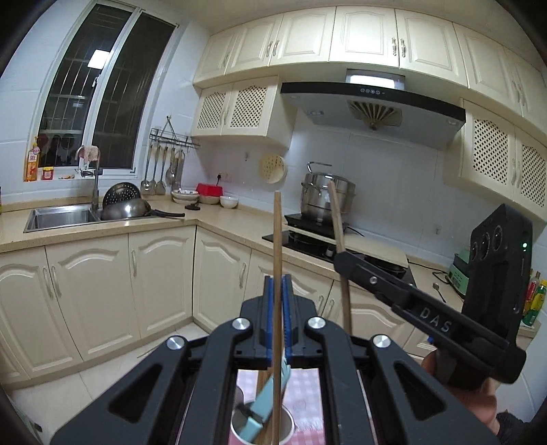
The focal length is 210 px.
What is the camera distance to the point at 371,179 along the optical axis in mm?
1201

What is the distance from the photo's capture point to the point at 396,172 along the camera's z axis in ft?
3.655

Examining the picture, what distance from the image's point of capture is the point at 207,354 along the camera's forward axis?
6.2 cm

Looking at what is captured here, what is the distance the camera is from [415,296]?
90 millimetres

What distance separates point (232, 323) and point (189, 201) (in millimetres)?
1543

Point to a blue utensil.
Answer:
(269,393)

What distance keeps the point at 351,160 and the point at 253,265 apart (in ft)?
2.935

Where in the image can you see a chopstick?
[277, 273]

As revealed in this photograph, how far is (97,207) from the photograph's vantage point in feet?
2.941

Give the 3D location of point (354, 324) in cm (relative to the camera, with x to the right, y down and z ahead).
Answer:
(32.6, 39.2, 76.3)

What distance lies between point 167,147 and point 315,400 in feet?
5.482

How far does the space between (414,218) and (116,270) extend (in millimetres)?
1641

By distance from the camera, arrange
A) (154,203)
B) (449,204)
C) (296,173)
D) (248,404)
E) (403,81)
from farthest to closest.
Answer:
(296,173) > (154,203) > (449,204) > (403,81) > (248,404)

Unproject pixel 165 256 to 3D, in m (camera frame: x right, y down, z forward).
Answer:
(-0.588, 0.146, 1.007)

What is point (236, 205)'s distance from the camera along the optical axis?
166.5 centimetres

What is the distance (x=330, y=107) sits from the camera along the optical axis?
972 mm

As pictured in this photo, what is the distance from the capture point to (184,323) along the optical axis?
1255 millimetres

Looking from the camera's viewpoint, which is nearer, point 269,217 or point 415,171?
point 415,171
